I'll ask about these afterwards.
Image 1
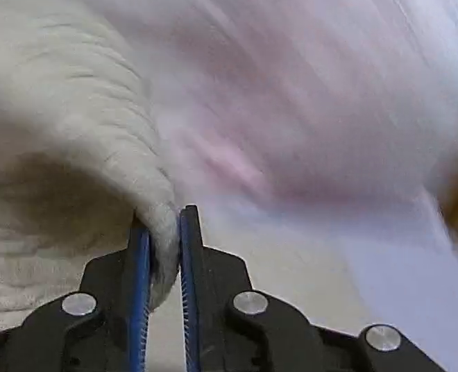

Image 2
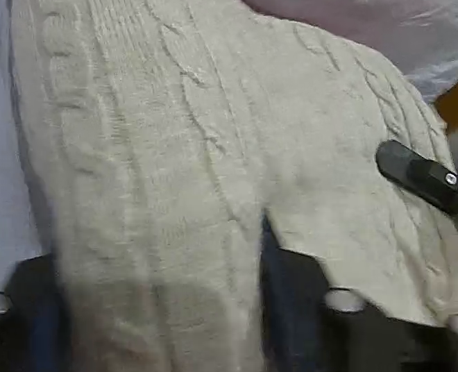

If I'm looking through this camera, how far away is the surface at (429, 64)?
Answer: ~40.4 centimetres
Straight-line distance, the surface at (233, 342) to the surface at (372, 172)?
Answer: ~10.8 centimetres
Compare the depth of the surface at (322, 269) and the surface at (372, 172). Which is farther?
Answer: the surface at (372, 172)
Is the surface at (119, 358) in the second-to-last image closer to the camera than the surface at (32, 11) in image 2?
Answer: yep
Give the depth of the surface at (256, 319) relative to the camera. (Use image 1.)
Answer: ~7.6 centimetres
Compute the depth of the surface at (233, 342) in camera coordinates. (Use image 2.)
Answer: ~9.1 centimetres
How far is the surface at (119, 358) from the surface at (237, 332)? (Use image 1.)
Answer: ~2.2 centimetres
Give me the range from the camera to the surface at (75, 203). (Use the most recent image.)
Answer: ~8.9 centimetres
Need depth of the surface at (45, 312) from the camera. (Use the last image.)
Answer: ~7.8 centimetres
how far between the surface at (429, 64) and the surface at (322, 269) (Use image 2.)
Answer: ~38.7 centimetres
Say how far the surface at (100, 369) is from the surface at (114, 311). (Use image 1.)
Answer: ~1.5 centimetres
